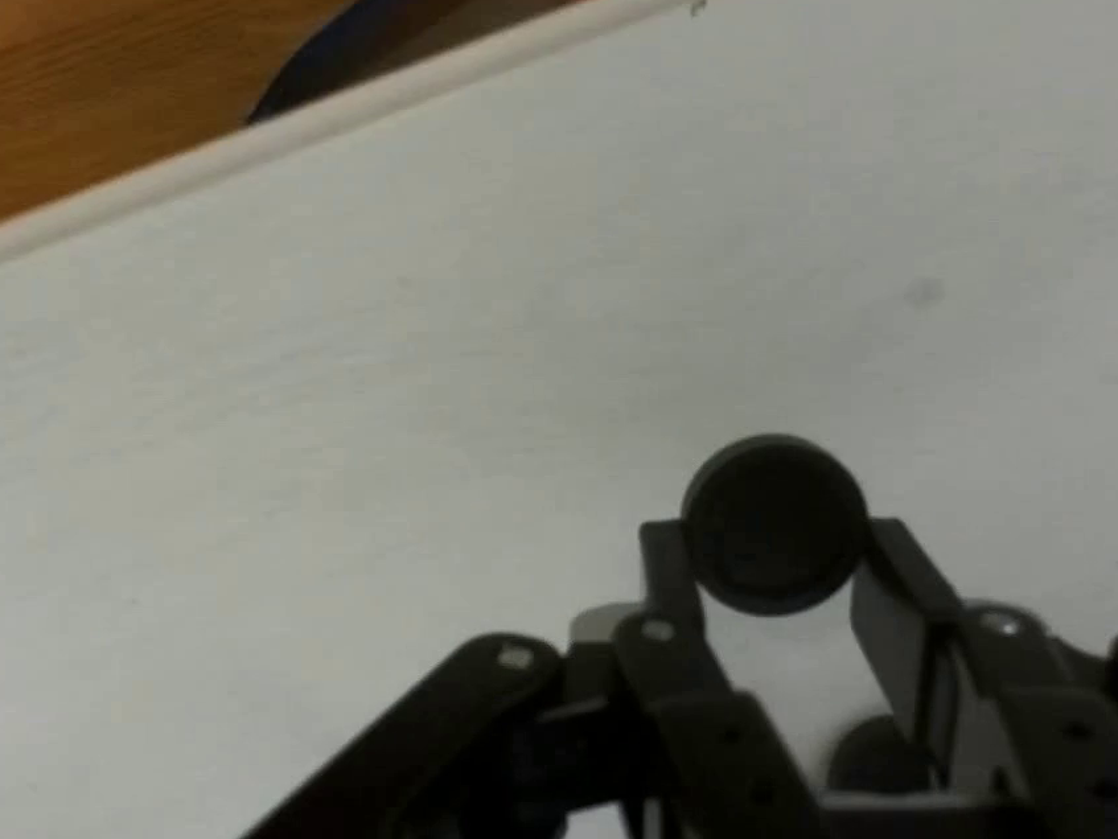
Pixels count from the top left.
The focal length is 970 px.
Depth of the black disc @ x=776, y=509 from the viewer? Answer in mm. Approx. 156 millimetres.
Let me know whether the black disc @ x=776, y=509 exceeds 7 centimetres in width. No.
